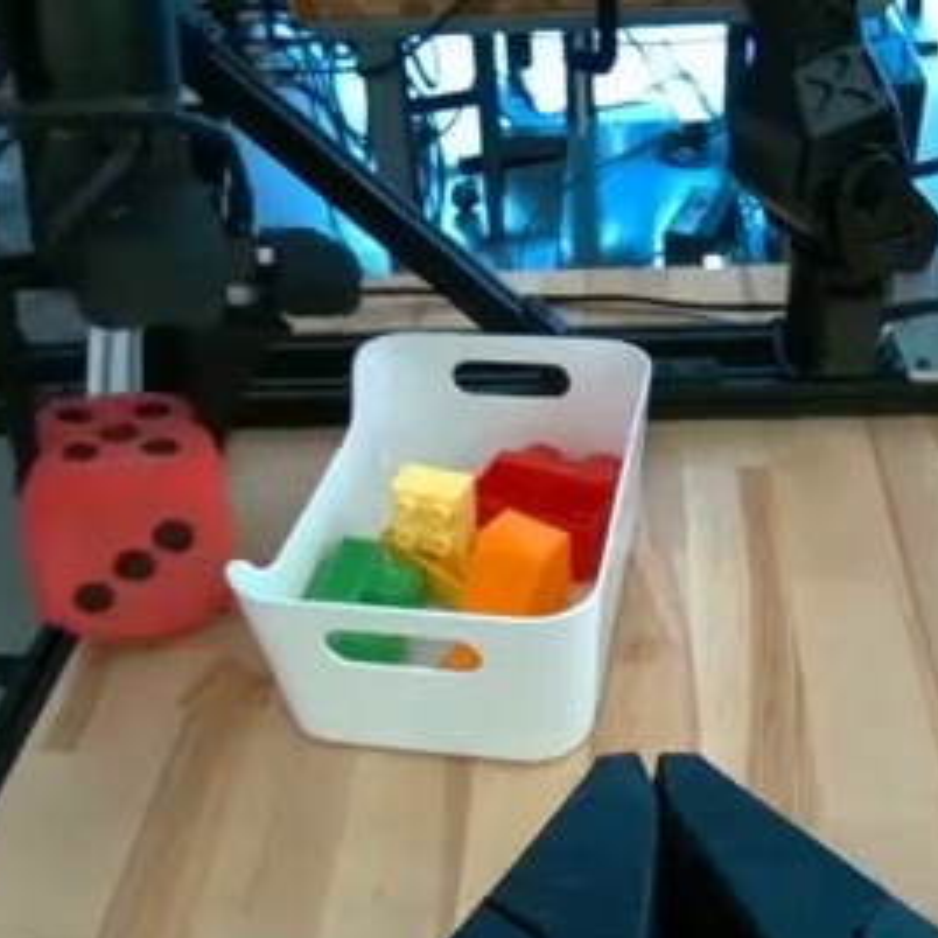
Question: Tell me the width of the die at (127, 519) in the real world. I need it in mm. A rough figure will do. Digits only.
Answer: 80

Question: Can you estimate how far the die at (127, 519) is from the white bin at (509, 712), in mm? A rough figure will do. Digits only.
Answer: 178

